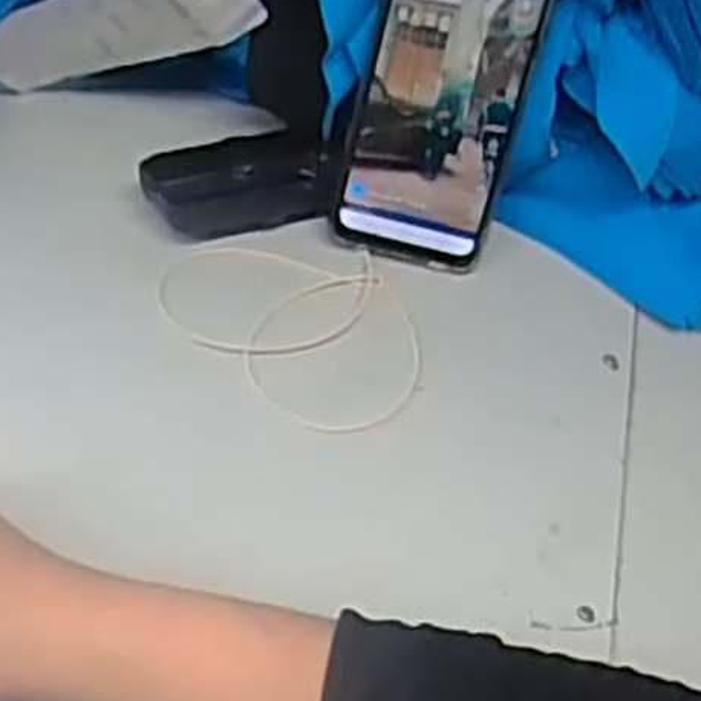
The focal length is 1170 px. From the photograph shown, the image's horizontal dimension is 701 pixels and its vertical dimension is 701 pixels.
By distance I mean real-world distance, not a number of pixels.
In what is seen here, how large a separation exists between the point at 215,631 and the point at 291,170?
1.089 ft

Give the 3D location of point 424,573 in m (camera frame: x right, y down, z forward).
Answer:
(0.029, 0.086, 0.453)

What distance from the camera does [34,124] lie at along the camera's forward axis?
620 mm

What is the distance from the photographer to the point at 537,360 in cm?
55.2

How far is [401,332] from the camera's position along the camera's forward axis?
21.49 inches

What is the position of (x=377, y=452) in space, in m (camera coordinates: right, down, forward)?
(0.011, 0.043, 0.494)

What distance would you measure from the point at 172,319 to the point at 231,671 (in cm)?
22.7

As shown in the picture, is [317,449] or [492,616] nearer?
[492,616]

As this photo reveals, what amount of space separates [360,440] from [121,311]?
126mm

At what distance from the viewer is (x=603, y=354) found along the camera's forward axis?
22.07 inches

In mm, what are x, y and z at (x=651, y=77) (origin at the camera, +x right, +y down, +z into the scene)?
(144, -131, 563)

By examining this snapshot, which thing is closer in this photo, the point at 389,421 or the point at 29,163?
the point at 389,421

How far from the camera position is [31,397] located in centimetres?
48.4

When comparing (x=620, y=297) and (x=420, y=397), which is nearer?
(x=420, y=397)

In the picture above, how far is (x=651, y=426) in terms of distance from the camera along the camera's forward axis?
52.7 cm

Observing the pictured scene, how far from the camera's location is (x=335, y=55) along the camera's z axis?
0.563 meters

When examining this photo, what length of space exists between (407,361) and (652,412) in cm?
11.4

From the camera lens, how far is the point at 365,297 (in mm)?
560

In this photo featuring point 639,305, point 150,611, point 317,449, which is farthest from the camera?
point 639,305

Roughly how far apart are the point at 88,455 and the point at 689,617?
0.799ft

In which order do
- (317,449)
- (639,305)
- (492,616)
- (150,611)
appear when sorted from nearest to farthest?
(150,611)
(492,616)
(317,449)
(639,305)

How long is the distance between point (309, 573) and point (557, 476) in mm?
121

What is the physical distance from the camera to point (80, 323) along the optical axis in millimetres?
519
